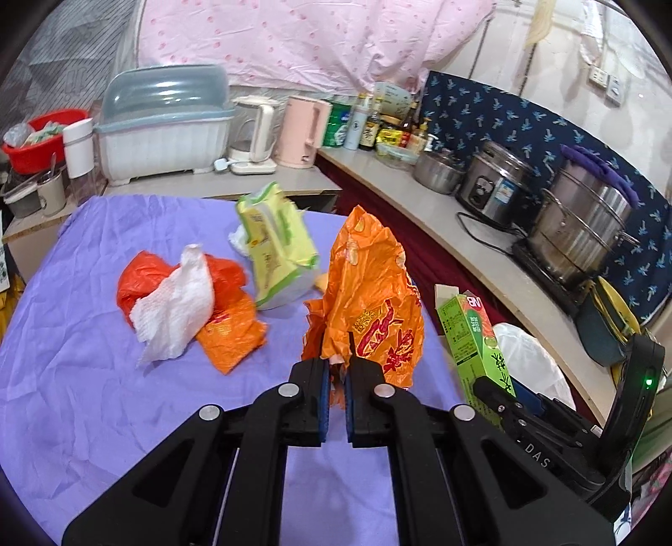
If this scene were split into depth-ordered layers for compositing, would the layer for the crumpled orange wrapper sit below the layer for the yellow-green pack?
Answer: No.
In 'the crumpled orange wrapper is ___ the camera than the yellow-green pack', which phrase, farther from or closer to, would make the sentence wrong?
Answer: Farther from.
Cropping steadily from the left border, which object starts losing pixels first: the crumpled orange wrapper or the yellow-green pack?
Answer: The yellow-green pack.
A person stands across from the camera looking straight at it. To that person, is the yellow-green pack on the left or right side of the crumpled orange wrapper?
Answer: Right.
